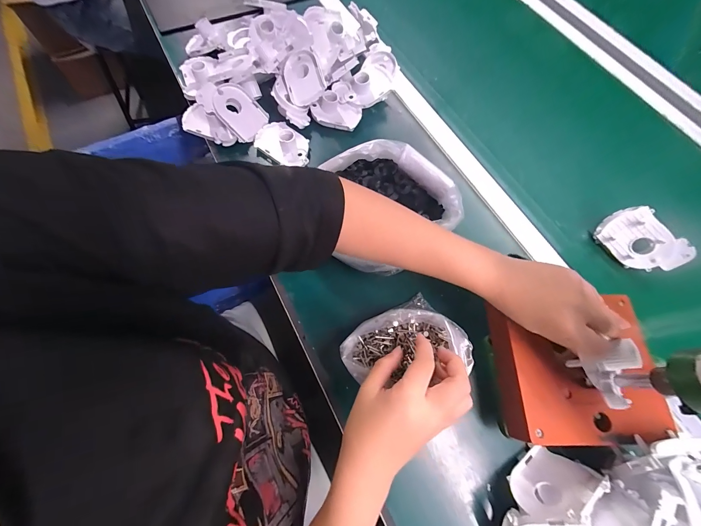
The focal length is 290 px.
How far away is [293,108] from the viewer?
48.8 cm

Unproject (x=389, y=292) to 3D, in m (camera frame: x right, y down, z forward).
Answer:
(0.054, 0.040, 0.410)

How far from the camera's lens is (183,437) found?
7.54 inches

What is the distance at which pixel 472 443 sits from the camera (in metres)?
0.342

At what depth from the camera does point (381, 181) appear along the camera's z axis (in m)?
0.392

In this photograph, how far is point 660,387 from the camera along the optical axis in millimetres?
230

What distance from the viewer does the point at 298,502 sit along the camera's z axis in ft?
1.030

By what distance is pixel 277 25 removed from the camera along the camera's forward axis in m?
0.509

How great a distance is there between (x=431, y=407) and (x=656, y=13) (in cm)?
137.7

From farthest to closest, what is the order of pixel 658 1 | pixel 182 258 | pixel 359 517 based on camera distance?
1. pixel 658 1
2. pixel 359 517
3. pixel 182 258

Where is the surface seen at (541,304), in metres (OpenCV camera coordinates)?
(0.172, 0.038, 0.266)

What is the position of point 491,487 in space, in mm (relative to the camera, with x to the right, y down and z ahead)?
(156, 248, 326)

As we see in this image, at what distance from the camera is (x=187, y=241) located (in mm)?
204

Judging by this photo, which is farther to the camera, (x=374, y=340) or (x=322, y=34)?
(x=322, y=34)

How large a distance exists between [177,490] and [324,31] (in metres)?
0.692

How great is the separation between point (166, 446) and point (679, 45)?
168.2 centimetres

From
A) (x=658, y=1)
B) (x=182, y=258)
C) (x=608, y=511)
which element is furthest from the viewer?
(x=658, y=1)

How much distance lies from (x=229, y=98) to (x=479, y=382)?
553mm

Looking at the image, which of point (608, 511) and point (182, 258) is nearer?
point (182, 258)

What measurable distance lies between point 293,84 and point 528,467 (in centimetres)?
62.5

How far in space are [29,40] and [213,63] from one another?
1.547 meters

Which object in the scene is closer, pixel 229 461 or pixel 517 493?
pixel 229 461

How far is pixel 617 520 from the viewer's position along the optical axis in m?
0.269
